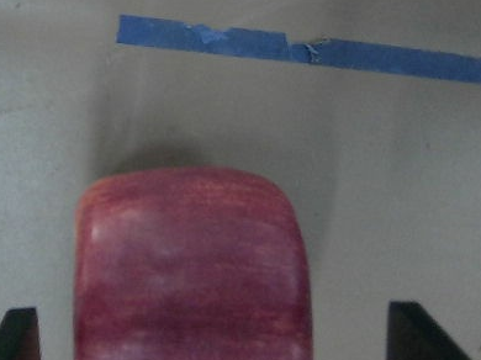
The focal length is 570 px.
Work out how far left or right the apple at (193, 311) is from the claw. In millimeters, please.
5 millimetres left or so.
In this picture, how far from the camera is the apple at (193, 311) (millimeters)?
Roughly 141 millimetres from the viewpoint.
